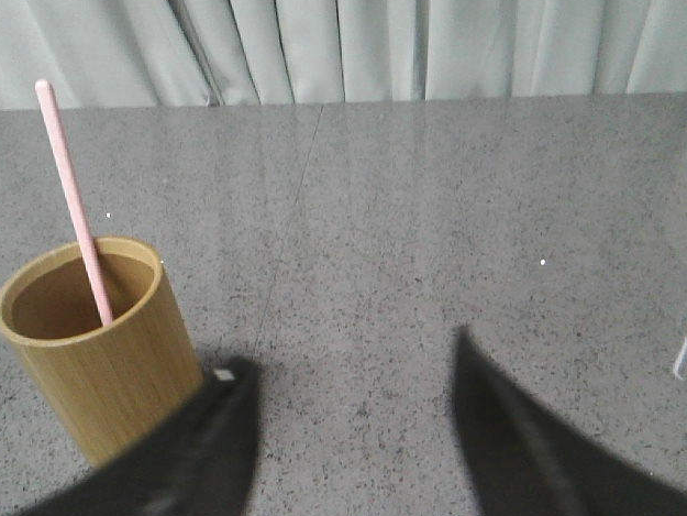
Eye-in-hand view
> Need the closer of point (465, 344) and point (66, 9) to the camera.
point (465, 344)
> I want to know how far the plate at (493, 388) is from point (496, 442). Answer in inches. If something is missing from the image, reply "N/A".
N/A
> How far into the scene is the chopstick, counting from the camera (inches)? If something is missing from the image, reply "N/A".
11.5 inches
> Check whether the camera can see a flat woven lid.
no
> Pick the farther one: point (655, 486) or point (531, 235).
point (531, 235)
